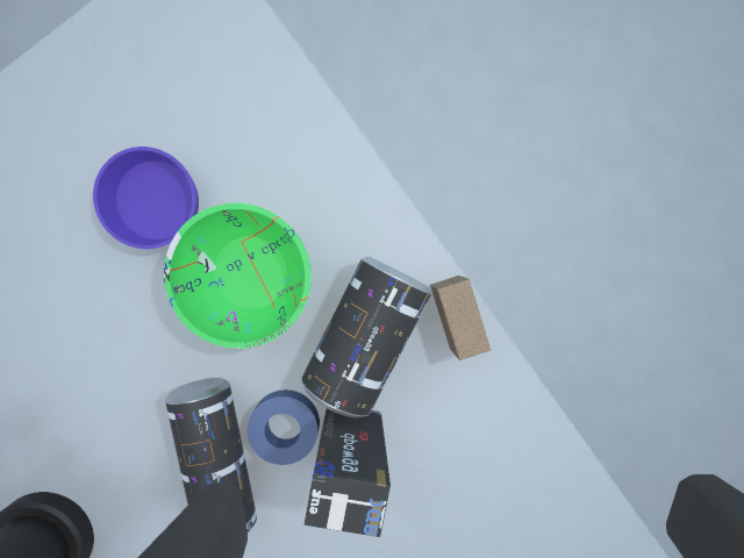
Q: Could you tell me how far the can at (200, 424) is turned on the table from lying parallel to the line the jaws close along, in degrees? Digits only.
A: 82
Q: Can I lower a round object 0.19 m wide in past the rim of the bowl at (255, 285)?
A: No
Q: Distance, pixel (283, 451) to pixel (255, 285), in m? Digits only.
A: 0.15
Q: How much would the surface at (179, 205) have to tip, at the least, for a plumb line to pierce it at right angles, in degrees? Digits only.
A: 0
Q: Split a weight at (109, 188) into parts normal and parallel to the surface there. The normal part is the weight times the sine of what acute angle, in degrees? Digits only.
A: 14
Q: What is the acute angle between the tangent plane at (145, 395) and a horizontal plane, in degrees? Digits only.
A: 0
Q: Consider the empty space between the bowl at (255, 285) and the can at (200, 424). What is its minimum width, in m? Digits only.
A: 0.04
